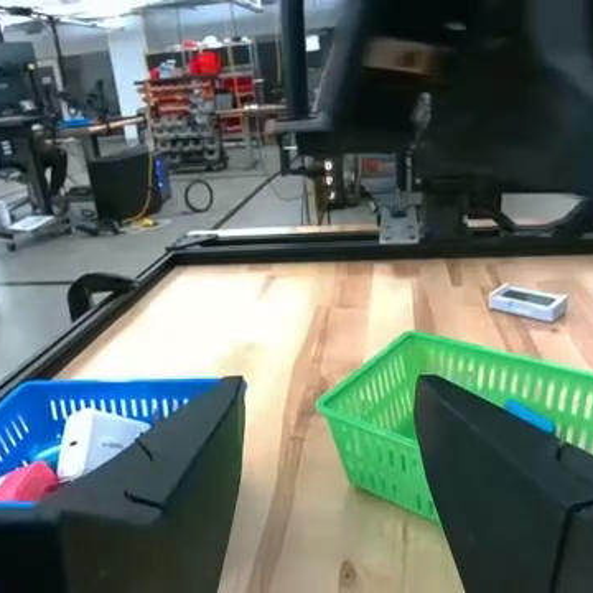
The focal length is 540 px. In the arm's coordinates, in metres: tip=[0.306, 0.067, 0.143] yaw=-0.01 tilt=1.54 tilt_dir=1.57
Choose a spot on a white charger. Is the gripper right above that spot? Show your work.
White charger: at (101, 434)
Where the gripper would land: below the picture
Error right in the picture: about -0.127 m
Error up in the picture: about 0.153 m
Picture right, in the arm's axes = (cos(yaw), sin(yaw)) = (cos(-0.01), sin(-0.01)) = (1.000, -0.010)
Picture up, in the arm's axes = (-sin(yaw), cos(yaw)) = (0.010, 1.000)
Move = error right * picture right + error up * picture up = -0.127 * (1.000, -0.010) + 0.153 * (0.010, 1.000) = (-0.125, 0.154) m
Goal = tip + move = (0.306, 0.067) + (-0.125, 0.154) = (0.181, 0.221) m
Length of the move = sqrt((-0.125)^2 + 0.154^2) = 0.198 m
Lined up (within 0.02 m)? 0.198 >= 0.02, so no
